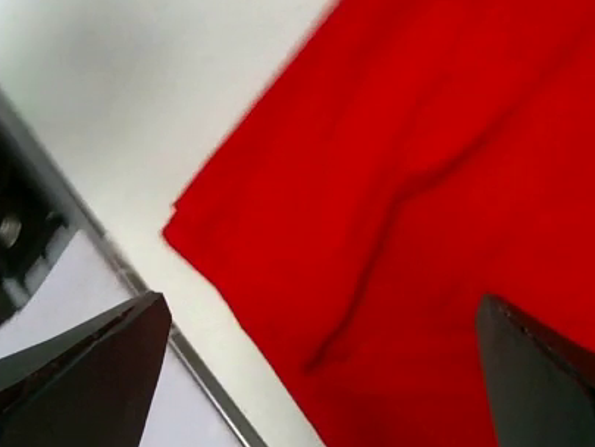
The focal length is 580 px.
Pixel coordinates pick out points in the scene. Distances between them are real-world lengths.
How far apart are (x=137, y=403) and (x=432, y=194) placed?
193 mm

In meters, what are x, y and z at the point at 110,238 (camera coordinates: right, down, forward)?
(-0.123, 0.010, 0.391)

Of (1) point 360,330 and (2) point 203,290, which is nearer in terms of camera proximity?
(1) point 360,330

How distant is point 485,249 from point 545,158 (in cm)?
5.1

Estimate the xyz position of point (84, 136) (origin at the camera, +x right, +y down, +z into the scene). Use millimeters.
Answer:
(-145, -59, 407)

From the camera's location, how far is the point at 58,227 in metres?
0.41

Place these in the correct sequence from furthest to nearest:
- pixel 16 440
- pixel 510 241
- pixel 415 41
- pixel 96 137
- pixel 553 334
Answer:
pixel 96 137
pixel 415 41
pixel 510 241
pixel 553 334
pixel 16 440

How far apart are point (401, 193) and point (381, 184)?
1.2 cm

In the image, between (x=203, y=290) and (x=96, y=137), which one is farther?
(x=96, y=137)

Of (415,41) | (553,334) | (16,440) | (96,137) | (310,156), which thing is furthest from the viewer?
(96,137)

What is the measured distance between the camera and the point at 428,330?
0.923 ft

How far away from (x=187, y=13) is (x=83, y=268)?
0.590 feet

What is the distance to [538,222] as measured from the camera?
260mm

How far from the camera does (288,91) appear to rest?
0.33 m

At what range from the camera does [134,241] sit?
38.1 centimetres

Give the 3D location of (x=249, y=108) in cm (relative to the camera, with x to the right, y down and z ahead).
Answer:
(-2.8, -6.7, 34.2)

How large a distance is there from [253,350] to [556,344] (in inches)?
9.78

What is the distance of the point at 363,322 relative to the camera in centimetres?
29.7

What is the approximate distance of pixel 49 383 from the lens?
0.304 feet

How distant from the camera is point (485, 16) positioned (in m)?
0.28

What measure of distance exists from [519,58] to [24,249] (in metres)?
0.35

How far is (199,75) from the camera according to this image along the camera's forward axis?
14.24 inches

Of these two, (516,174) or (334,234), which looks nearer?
(516,174)
